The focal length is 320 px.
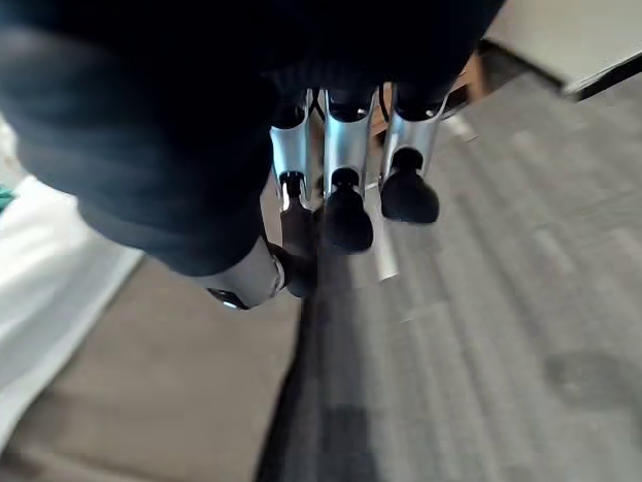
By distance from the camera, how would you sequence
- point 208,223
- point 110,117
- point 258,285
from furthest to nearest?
point 258,285
point 208,223
point 110,117

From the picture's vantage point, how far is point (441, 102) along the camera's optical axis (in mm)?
124

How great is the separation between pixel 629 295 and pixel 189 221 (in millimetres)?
632

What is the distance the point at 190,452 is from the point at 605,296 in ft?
1.93

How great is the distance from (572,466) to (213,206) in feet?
1.77

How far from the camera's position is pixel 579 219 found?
23.68 inches

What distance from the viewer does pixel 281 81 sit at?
0.07m

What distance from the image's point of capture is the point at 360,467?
520 mm

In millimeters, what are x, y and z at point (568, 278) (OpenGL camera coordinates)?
(395, -60, -545)

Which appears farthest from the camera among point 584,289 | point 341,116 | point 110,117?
point 584,289

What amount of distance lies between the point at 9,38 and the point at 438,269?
72.3 cm

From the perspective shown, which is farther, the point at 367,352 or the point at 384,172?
the point at 367,352

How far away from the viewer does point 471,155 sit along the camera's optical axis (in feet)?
2.88

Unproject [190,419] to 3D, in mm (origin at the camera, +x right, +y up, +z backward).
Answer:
(-122, -167, -292)

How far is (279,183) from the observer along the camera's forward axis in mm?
142

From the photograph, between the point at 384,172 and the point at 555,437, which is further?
the point at 555,437

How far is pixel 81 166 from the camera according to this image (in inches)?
2.08

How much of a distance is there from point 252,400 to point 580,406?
0.42 m

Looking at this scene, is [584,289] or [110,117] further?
[584,289]

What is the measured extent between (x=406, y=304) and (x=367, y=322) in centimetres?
9.2

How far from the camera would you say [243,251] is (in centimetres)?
8.1

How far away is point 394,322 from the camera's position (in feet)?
2.19

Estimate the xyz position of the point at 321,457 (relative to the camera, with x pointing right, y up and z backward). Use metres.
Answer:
(0.000, -0.382, -0.561)
